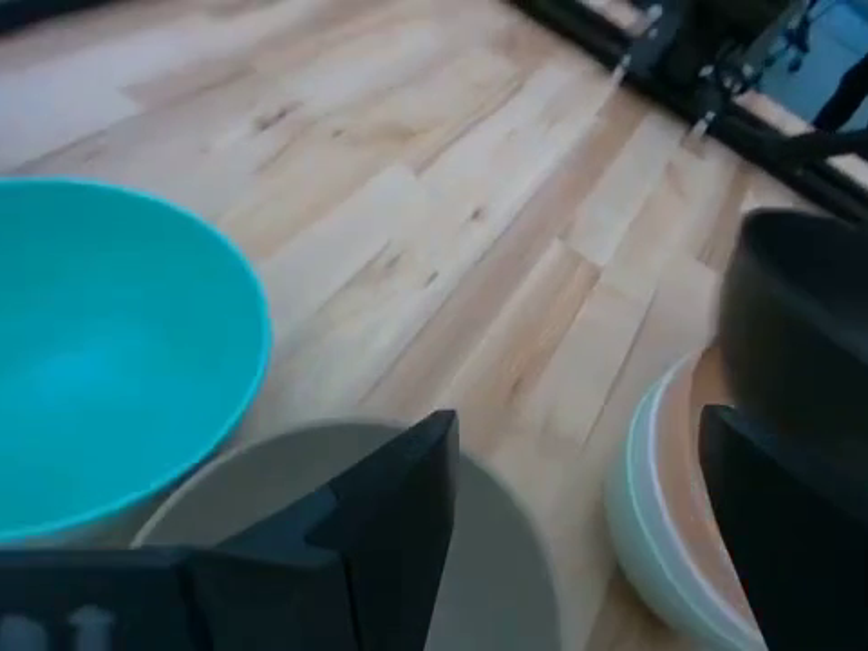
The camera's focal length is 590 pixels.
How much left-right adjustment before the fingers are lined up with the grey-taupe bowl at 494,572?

I'd say 0.022m to the left.

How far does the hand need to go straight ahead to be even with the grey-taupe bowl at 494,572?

0.095m or so.

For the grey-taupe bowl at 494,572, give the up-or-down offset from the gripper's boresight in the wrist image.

Moving 0.120m down aligns it.

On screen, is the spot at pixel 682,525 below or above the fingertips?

In the camera image, the spot at pixel 682,525 is below the fingertips.

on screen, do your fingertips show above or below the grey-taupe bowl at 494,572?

The fingertips appear above the grey-taupe bowl at 494,572 in the image.

